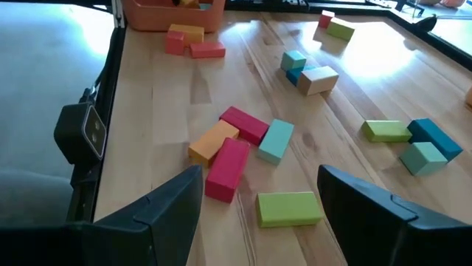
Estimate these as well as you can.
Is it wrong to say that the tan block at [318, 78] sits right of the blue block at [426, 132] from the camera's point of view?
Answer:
Yes.
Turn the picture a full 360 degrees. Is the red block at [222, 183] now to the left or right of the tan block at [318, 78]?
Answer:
Left.
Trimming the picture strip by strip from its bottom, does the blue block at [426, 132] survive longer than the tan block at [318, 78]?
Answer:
No.
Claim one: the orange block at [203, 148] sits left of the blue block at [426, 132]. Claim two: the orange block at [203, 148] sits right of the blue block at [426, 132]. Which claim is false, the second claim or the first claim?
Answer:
The second claim.
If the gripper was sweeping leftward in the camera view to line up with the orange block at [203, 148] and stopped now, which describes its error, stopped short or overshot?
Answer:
Stopped short.
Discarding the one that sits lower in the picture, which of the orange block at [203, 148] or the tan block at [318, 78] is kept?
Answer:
The tan block.
